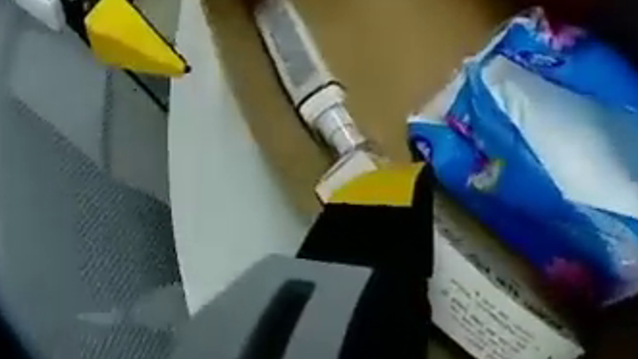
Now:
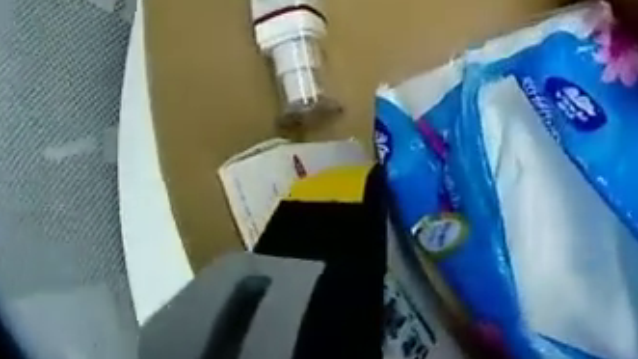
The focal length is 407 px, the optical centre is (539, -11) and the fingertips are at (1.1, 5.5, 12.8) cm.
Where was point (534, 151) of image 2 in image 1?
[529, 91]
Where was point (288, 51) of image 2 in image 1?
[330, 116]
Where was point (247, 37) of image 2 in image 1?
[295, 120]
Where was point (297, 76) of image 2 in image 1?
[343, 131]
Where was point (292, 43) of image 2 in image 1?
[331, 110]
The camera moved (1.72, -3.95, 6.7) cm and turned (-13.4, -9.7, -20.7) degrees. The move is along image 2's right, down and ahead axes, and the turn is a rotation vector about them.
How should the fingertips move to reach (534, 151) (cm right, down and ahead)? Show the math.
Match in image 1: (529, 91)
Lens distortion: small
With the camera's turn undone = (529, 91) rotated by (13.4, 9.7, 20.7) degrees = (579, -2)
Shift in y = -2 − 151 = -153 px
Pixels from centre = -2 − (-11) = 9 px
Depth = (focal length × move down − pixels from centre × move ahead) ÷ shift = (407 × (-3.95) − 9 × 6.7) ÷ (-153) = (-1607.65 − 60.3) ÷ (-153) = -1667.95 ÷ (-153) = 10.9 cm
Right of the camera ≈ -0.1 cm
Down from the camera ≈ 4.6 cm
Offset = (right, down, depth) − fingertips = (-0.1, 4.6, 10.9) − (1.1, 5.5, 12.8) = (-1.2, -0.9, -1.9) cm
Between the fingers? yes
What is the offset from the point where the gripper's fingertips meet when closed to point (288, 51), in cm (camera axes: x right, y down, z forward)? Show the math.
Match in image 1: (330, 116)
Lens distortion: large, but it mostly cancels out here
With the camera's turn undone = (330, 116) rotated by (13.4, 9.7, 20.7) degrees = (402, -48)
Shift in x = 402 − 288 = 114 px
Pixels from centre = 402 − 539 = -137 px
Depth = (focal length × move right − pixels from centre × move ahead) ÷ shift = (407 × 1.72 − (-137) × 6.7) ÷ 114 = (700.04 − (-917.9)) ÷ 114 = 1617.94 ÷ 114 = 14.2 cm
Right of the camera ≈ -10.2 cm
Down from the camera ≈ 2.5 cm
Offset = (right, down, depth) − fingertips = (-10.2, 2.5, 14.2) − (1.1, 5.5, 12.8) = (-11.3, -3.0, 1.4) cm
Between the fingers? no
